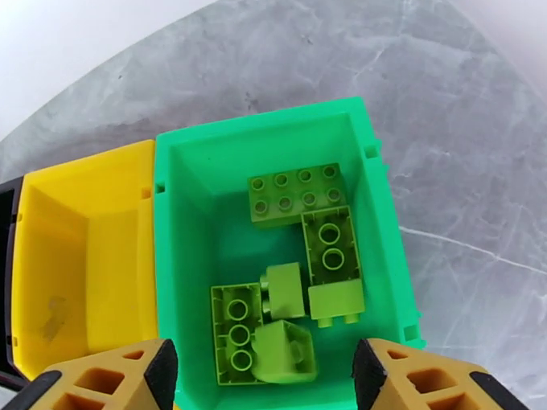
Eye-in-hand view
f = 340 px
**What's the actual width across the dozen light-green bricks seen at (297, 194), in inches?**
1.4

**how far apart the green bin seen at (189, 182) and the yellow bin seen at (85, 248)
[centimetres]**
13.0

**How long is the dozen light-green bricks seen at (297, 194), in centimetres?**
6.2

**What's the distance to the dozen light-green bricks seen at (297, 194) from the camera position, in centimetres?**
22.0

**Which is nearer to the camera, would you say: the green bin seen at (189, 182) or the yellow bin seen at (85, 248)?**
green bin

